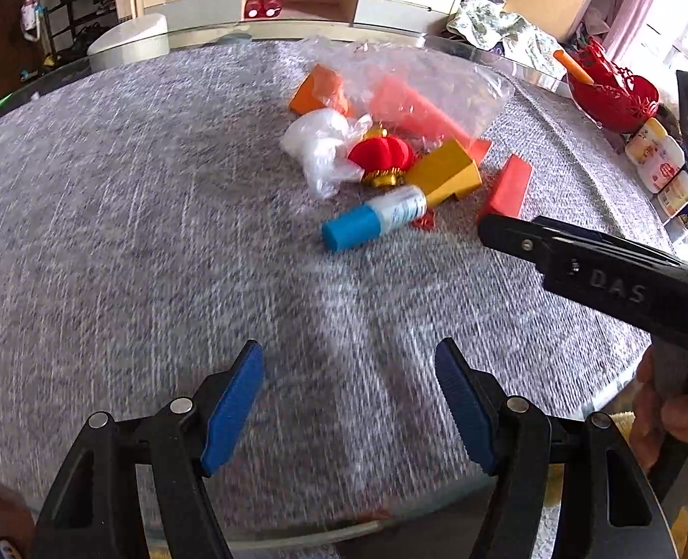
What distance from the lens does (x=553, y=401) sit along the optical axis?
13.1cm

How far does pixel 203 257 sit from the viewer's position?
139 millimetres

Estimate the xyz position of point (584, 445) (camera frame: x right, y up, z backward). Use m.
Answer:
(0.064, -0.046, -0.055)

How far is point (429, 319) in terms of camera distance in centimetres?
14.3

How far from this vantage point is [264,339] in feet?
0.415

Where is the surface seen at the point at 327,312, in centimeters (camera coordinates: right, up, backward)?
(-0.7, -1.5, -13.6)

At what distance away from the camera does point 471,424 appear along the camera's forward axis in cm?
7.7

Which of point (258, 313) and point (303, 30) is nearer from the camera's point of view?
point (258, 313)

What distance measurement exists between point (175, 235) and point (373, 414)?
0.128 m

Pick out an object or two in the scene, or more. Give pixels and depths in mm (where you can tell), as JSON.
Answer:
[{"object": "clear plastic bag", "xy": [417, 78]}, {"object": "red openwork basket", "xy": [612, 88]}, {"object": "blue-capped tube", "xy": [372, 221], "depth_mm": 145}, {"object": "red lantern ornament", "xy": [382, 154], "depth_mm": 149}, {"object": "gold box", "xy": [447, 174], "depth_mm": 153}, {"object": "crumpled white bag", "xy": [319, 144], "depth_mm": 146}]

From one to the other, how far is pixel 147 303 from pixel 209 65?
0.787 feet

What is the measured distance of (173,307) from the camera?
12.5 cm

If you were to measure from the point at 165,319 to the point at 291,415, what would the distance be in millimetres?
70

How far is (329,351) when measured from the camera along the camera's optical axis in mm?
128

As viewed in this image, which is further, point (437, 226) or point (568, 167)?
point (568, 167)

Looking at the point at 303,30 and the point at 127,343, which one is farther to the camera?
the point at 303,30

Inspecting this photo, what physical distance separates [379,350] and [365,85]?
163 millimetres

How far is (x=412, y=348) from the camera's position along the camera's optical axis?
0.135 metres
